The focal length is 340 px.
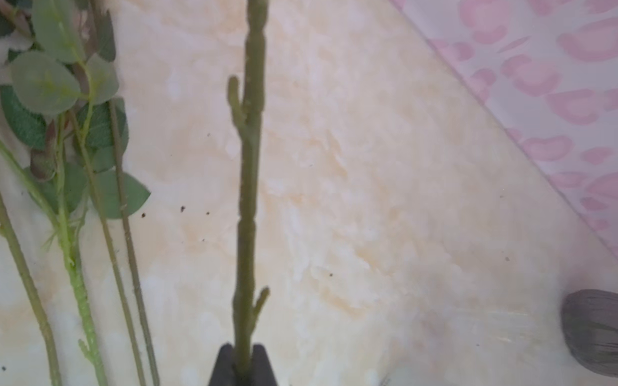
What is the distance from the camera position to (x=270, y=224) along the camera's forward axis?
11.31 inches

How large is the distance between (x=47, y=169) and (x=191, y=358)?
0.152m

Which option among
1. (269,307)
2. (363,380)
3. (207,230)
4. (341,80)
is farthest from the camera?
(341,80)

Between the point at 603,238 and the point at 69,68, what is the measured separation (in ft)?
2.895

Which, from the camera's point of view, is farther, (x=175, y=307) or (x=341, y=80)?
(x=341, y=80)

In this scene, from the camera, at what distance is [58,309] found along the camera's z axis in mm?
183

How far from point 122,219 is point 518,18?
0.506 metres

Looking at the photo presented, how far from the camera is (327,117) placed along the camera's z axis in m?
0.348

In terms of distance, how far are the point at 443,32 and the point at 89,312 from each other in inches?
20.66

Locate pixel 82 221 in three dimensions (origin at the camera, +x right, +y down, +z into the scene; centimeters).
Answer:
(-13.9, 1.7, 18.4)

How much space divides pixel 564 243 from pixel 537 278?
110mm

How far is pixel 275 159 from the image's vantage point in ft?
0.984

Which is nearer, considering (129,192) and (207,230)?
(129,192)

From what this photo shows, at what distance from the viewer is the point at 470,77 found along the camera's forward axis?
0.547 metres

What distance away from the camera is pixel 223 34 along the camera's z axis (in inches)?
11.26

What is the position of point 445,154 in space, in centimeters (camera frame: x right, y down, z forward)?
(16.3, -4.7, 46.1)

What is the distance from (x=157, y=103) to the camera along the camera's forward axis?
0.239 metres

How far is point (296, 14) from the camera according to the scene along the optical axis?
0.344 meters

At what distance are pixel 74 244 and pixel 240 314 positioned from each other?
151 mm

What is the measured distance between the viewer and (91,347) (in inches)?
7.14

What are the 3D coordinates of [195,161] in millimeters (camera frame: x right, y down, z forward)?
(-90, -23, 252)

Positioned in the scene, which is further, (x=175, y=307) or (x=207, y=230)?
(x=207, y=230)

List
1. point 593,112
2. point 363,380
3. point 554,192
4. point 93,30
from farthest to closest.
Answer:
point 554,192
point 593,112
point 363,380
point 93,30
